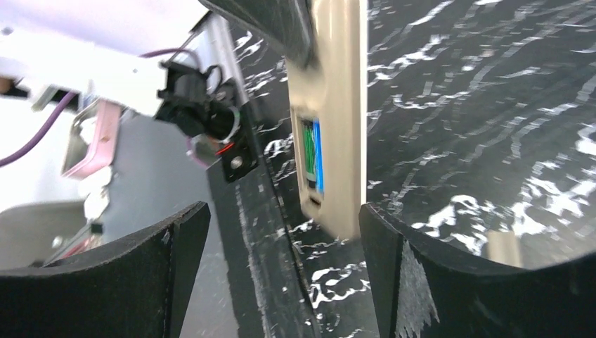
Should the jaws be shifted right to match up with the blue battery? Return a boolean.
True
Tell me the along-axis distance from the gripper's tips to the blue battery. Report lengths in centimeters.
4cm.
